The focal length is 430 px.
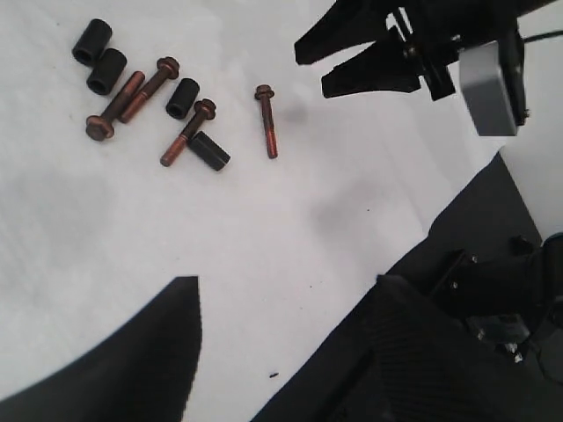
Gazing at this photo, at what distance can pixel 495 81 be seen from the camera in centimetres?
23.5

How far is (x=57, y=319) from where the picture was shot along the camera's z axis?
0.883ft

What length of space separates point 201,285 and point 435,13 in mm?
215

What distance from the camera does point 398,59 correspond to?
26.4 cm

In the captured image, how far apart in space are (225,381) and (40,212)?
0.176m

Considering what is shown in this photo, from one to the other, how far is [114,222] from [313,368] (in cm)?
20.8

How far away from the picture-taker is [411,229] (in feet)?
1.740

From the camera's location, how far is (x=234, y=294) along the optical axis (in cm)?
35.2

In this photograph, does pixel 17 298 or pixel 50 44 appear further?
pixel 50 44

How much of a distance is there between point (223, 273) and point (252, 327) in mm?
50

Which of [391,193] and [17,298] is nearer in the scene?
[17,298]

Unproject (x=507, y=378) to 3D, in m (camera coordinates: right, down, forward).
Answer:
(0.036, 0.030, 0.070)

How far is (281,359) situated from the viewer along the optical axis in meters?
0.360

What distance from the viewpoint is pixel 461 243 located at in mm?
600

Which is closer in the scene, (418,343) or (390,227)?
(418,343)

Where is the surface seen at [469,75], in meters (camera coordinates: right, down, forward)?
(0.103, -0.064, 0.241)

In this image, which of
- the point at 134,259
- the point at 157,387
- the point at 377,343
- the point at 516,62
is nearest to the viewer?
the point at 157,387

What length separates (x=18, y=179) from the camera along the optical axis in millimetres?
279

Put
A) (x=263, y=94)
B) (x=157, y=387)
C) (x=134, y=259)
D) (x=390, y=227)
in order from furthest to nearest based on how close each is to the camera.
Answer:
(x=390, y=227) → (x=263, y=94) → (x=134, y=259) → (x=157, y=387)

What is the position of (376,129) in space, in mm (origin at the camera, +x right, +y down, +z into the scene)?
(120, -79, 551)

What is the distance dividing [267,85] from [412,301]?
363mm

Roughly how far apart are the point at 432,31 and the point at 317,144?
22.8cm

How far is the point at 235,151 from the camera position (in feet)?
1.303
